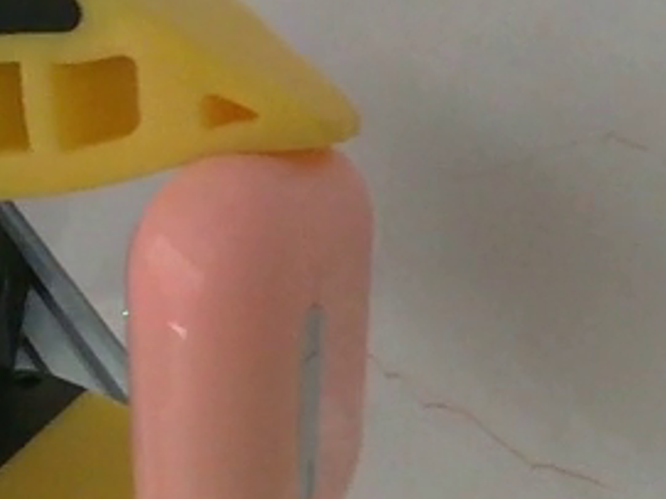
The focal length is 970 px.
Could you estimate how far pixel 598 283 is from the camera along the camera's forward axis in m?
0.185

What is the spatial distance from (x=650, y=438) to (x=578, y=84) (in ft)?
0.219

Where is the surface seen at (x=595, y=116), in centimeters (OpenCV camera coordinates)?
(4.8, -2.4, 18.5)

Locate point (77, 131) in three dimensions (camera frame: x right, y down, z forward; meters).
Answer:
(-0.031, -0.014, 0.114)

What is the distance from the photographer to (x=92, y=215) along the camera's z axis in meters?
0.347

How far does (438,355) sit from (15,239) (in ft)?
0.817

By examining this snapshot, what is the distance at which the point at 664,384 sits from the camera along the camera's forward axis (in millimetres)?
175

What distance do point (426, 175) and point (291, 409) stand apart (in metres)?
0.116

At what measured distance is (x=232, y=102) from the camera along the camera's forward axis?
4.47 inches

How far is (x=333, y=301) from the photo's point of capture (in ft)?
0.378

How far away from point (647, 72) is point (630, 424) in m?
0.063

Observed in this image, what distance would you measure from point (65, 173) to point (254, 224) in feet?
0.086

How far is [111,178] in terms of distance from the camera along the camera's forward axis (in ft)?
0.375

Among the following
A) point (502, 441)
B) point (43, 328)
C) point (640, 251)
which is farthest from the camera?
point (43, 328)

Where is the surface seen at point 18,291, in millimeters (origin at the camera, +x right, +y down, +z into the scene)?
(-135, 18, 405)

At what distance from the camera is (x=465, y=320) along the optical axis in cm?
21.1

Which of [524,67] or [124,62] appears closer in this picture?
[124,62]

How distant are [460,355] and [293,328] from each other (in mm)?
110

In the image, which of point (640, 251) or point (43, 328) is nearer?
point (640, 251)

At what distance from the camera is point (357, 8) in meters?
0.234

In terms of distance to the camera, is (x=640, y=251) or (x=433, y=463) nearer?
(x=640, y=251)

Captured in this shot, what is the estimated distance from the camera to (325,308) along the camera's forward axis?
0.372 feet

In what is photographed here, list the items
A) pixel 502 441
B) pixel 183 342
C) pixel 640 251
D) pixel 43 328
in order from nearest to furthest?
1. pixel 183 342
2. pixel 640 251
3. pixel 502 441
4. pixel 43 328
